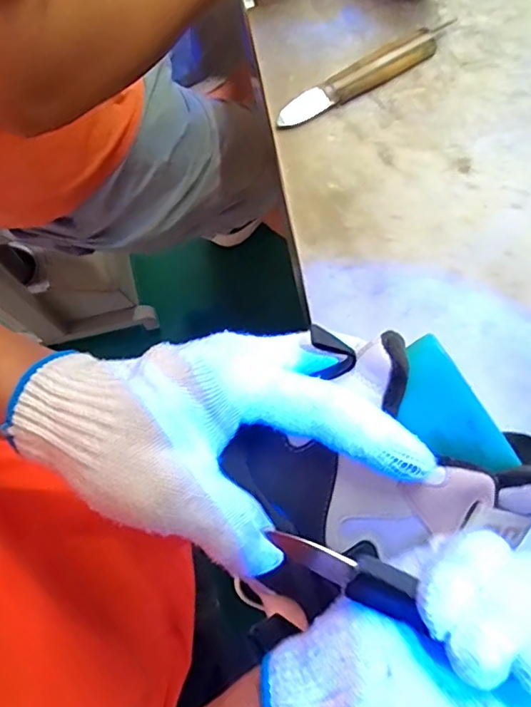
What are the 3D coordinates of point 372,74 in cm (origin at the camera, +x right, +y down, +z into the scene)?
(9.7, -25.3, 48.5)

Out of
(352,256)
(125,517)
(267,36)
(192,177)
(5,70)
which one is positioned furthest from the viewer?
(192,177)

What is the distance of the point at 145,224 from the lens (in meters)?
0.71

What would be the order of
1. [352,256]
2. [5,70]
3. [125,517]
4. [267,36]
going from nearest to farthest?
[125,517] < [5,70] < [352,256] < [267,36]

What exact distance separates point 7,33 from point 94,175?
28.7 centimetres

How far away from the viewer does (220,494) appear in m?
0.23

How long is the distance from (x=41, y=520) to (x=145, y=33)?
361mm

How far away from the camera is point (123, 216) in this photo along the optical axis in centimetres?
69.6

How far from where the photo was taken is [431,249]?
443 millimetres

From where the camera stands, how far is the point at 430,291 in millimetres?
432

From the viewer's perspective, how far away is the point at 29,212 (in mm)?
640

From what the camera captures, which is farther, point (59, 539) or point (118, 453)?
point (59, 539)

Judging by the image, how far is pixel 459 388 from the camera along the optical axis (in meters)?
0.25

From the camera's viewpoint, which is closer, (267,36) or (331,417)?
(331,417)

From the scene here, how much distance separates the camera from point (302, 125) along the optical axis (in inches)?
18.84

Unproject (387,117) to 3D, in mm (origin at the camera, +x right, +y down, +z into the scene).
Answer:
(110, -212, 480)

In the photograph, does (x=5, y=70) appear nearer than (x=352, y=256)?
Yes

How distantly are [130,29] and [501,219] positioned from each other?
1.066 feet

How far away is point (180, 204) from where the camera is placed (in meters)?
0.71

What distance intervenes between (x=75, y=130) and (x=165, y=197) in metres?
0.14

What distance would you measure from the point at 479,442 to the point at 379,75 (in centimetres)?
37.8

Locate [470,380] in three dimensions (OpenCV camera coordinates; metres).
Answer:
(0.157, 0.020, 0.410)

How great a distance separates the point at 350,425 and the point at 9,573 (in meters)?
0.23
